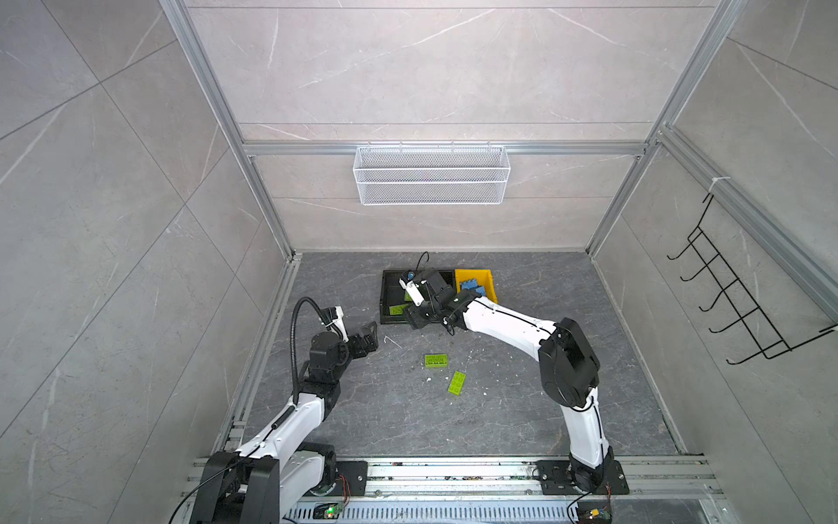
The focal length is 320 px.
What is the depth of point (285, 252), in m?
1.234
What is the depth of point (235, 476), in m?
0.446
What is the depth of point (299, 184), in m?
1.049
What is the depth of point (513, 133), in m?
0.921
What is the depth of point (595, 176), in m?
1.033
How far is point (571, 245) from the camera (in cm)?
126.3
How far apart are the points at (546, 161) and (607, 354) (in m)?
0.620
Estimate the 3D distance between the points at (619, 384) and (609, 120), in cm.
75.2
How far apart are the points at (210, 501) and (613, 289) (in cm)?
125.2
